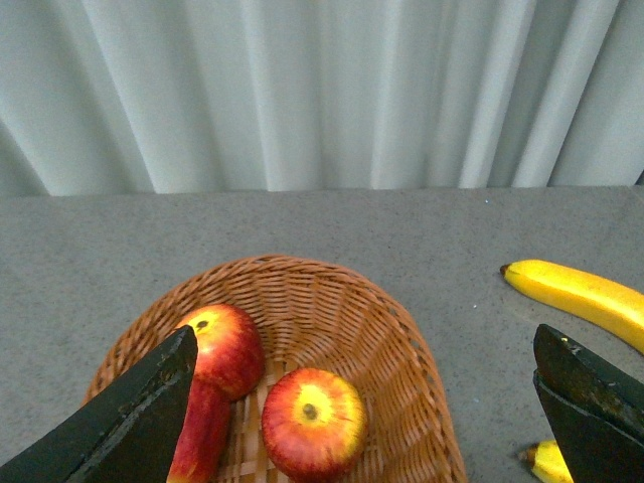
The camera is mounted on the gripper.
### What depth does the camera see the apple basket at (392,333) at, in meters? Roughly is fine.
0.31

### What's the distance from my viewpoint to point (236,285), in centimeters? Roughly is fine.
35

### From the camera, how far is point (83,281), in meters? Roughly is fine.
0.44

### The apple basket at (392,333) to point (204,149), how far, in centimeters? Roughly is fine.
37

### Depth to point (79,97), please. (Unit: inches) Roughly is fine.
20

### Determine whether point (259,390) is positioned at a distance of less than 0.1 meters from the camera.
no

